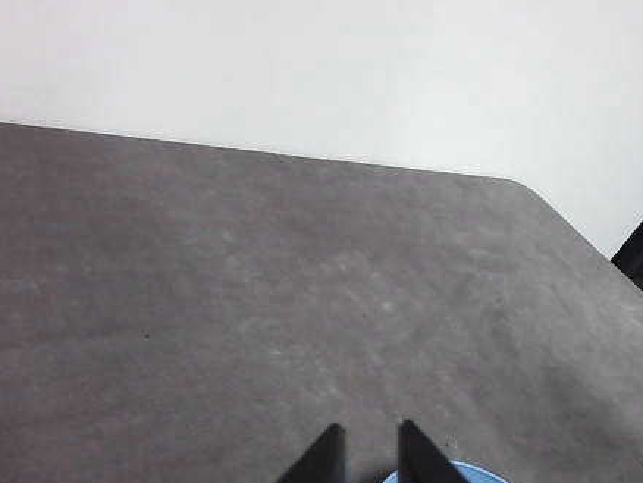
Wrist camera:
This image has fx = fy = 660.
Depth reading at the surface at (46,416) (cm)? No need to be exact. 43 cm
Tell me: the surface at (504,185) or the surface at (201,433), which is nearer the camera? the surface at (201,433)
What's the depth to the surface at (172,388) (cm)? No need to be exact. 49 cm
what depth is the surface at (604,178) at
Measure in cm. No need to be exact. 129 cm
